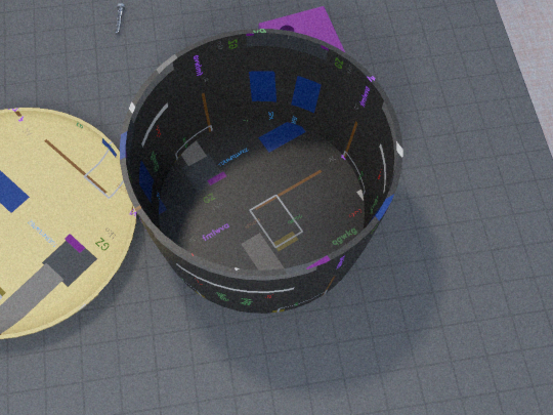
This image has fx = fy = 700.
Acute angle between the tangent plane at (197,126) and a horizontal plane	84°
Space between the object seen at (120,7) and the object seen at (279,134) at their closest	13.4 cm
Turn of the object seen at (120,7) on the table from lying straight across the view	88°
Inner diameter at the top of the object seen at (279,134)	18.3 cm
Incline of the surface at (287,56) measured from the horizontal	87°
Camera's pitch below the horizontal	65°
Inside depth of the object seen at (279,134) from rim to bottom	10.5 cm
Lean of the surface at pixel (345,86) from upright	3°
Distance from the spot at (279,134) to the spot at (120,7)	20.2 cm
